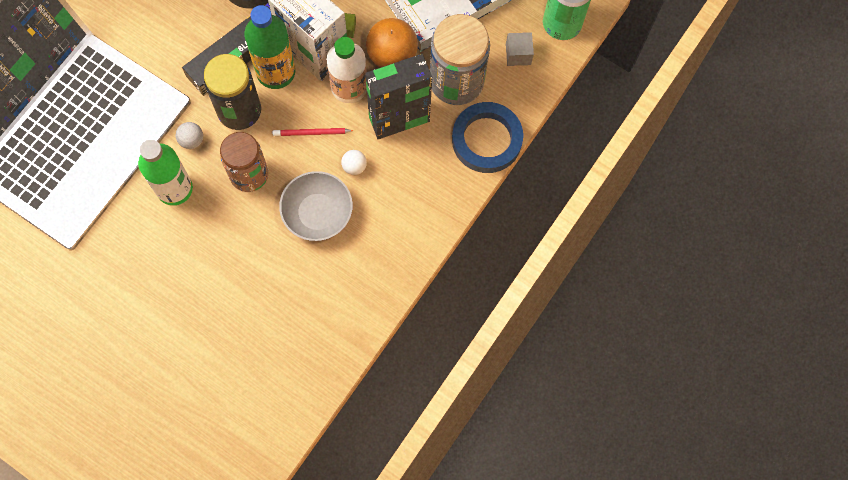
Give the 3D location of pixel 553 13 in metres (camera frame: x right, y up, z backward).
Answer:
(0.205, 0.359, -1.739)

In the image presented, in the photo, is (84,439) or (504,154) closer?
(84,439)

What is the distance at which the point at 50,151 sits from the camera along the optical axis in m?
1.725

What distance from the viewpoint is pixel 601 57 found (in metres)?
2.581

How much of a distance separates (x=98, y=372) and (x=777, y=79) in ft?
5.613

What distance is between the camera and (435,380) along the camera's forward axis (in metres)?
2.361

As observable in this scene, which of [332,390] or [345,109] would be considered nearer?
[332,390]

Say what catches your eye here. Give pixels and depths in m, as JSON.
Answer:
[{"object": "bowl", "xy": [315, 206], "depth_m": 1.717}, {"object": "cube", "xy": [519, 49], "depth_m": 1.760}]

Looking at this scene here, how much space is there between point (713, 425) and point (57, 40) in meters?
1.521

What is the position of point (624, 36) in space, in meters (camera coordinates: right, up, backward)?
(0.447, 0.454, -2.447)

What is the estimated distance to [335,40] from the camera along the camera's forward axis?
1702 mm

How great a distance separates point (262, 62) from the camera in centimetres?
168.2

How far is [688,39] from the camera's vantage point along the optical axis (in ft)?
4.247

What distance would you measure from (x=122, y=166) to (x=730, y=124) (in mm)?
1445

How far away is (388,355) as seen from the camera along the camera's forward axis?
2.374 metres

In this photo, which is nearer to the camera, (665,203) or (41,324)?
(41,324)

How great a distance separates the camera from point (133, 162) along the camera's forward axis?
172.3cm

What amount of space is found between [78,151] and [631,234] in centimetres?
125.4
